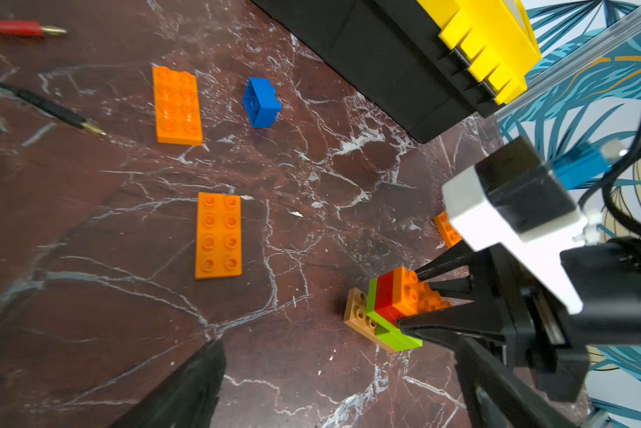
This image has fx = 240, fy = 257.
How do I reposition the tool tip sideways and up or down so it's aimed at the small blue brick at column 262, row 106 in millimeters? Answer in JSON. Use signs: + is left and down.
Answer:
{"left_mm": 68, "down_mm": -71}
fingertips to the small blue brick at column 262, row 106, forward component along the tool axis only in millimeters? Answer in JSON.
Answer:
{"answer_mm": 170}
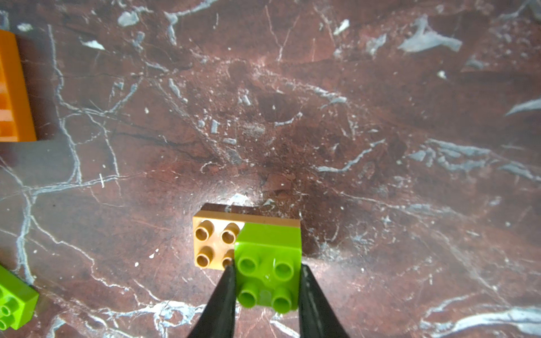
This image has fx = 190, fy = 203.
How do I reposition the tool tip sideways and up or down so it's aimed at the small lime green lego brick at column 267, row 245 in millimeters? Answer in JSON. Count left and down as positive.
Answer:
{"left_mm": 0, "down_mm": -18}
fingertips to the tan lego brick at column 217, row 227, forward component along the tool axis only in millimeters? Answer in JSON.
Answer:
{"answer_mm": 21}
